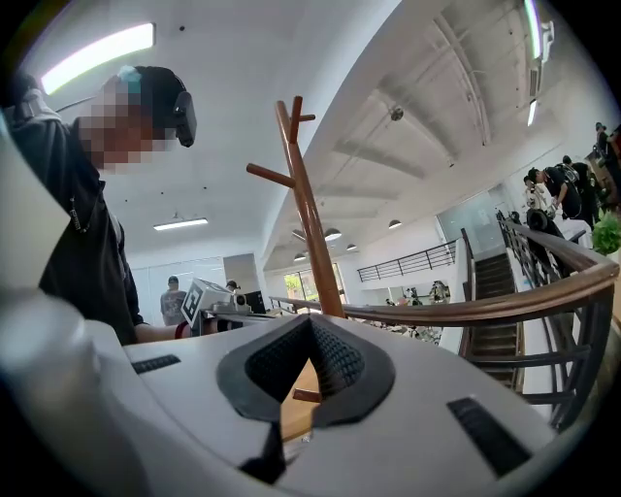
Comparing the spot at x=277, y=179 with the spot at x=190, y=182, the nearer to the camera is the spot at x=277, y=179.
The spot at x=214, y=148 is more remote from the camera than the spot at x=282, y=182 by 71.0 in.
Looking through the camera, the spot at x=316, y=144 is about 37.6 in away.
The spot at x=406, y=318 has a depth from the camera of 20.7 in.
The spot at x=201, y=184 sits 104.9 in from the camera.
